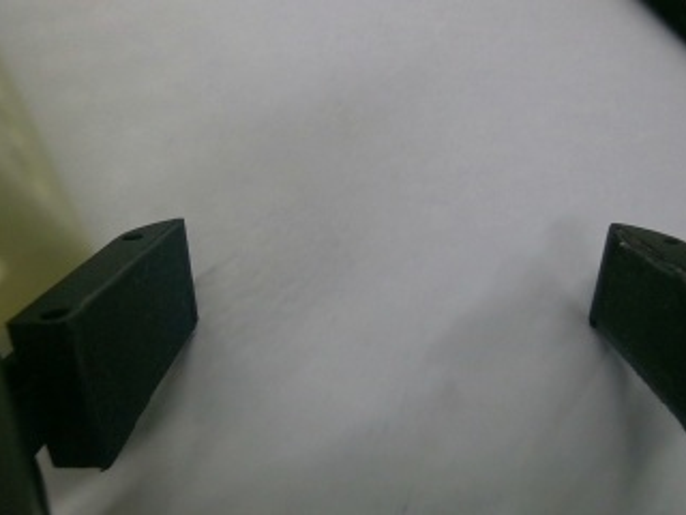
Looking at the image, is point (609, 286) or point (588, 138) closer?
point (609, 286)

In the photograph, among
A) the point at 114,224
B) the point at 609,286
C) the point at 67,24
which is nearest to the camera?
the point at 609,286

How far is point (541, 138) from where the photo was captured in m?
0.12

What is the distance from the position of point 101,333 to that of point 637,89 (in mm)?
146

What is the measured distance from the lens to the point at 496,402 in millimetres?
93

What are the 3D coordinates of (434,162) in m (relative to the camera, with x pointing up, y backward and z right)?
(0.024, -0.118, 0.023)

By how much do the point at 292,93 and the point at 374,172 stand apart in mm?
34

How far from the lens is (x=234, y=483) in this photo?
0.288ft

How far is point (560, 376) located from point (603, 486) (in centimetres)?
2.1

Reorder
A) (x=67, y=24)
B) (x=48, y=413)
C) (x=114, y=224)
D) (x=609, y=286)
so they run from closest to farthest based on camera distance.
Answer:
(x=48, y=413)
(x=609, y=286)
(x=114, y=224)
(x=67, y=24)

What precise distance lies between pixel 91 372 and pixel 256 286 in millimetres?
44

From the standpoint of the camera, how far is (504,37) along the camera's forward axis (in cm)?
13.7

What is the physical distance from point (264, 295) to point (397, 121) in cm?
5.8

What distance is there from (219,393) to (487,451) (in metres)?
0.05

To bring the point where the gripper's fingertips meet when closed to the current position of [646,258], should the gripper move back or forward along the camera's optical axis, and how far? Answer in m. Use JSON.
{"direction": "back", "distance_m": 0.032}

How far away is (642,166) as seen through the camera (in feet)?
0.39

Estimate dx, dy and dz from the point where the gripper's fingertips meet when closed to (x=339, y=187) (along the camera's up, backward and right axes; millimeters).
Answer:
(13, -8, -10)

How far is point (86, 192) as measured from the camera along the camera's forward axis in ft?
0.38

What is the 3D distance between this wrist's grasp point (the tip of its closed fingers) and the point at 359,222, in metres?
0.008

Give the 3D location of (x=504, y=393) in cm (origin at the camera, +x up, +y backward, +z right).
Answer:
(-2.8, -9.3, 3.3)

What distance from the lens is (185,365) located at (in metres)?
0.10

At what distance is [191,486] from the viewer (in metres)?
0.09

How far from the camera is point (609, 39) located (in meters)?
0.14

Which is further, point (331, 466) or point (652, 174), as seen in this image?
point (652, 174)

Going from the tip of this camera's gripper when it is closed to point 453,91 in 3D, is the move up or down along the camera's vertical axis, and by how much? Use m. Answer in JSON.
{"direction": "up", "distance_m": 0.042}

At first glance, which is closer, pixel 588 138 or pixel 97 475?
pixel 97 475

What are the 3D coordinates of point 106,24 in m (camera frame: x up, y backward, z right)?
(0.069, -0.140, -0.070)
